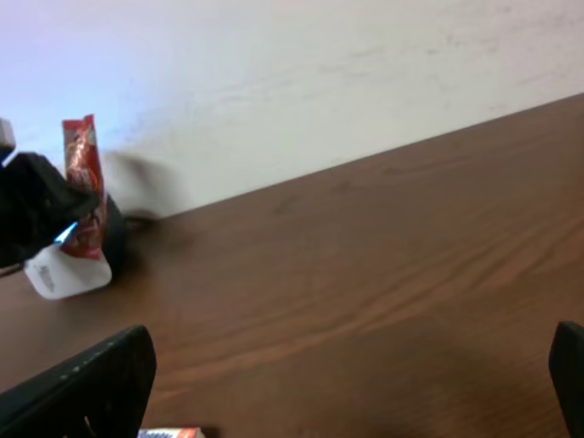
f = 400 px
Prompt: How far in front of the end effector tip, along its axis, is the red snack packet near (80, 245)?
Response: Around 30.3 centimetres forward.

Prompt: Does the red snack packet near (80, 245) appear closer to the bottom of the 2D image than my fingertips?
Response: No.

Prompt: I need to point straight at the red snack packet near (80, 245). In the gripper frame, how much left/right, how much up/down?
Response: Shift 29.3 centimetres left and 13.4 centimetres down.

